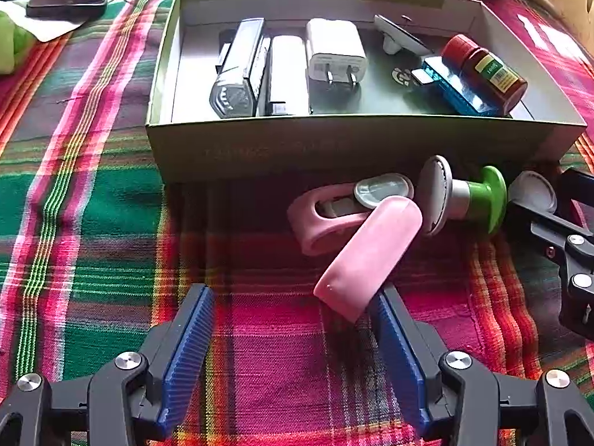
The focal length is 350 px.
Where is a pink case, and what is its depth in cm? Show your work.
Location: (375, 249)
Edges: (350, 239), (392, 269)
Apparent span = √((392 - 350)² + (269 - 239)²) = 52 px
True span ≈ 1.7 cm
Depth = focal length · true span / apparent span = 350 · 1.7 / 52 = 11.4 cm
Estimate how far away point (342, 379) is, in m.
0.11
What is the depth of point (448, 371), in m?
0.07
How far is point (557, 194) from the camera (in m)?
0.17
